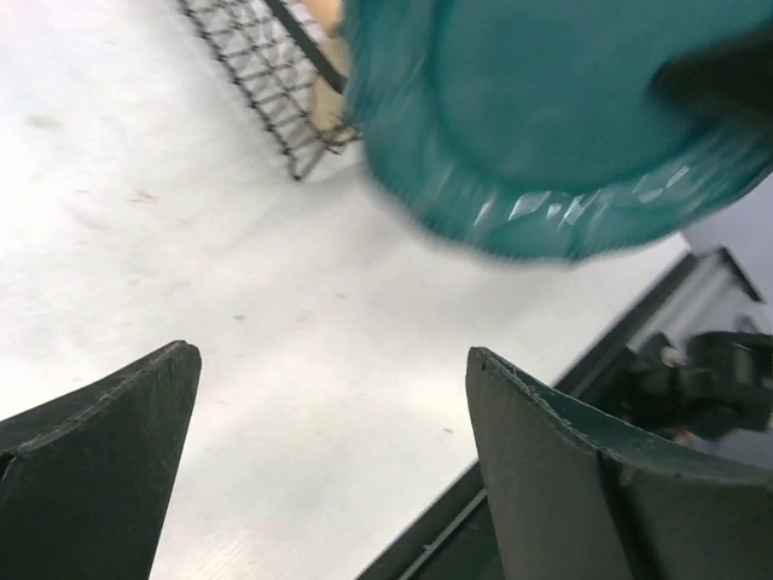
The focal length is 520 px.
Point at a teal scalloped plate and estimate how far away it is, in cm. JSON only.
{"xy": [529, 151], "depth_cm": 23.5}
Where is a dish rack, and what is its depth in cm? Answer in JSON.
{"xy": [259, 33], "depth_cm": 51.7}
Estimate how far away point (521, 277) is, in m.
0.562
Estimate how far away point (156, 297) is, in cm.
41.0
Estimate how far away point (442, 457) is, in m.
0.464
